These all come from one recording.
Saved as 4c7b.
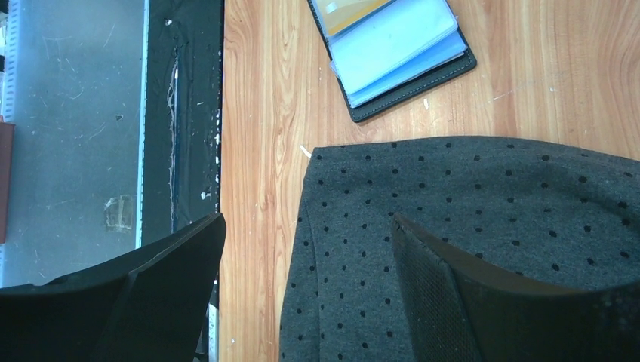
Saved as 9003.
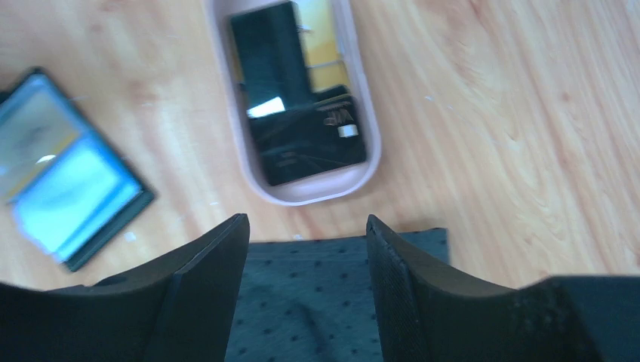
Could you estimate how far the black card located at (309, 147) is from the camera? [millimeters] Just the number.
262
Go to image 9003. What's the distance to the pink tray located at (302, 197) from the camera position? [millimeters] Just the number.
269
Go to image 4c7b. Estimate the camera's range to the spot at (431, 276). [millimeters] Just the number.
96
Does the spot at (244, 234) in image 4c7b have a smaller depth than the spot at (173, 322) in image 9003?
No.
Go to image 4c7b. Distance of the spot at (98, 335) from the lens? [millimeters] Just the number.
66
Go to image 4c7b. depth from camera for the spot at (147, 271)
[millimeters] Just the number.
85
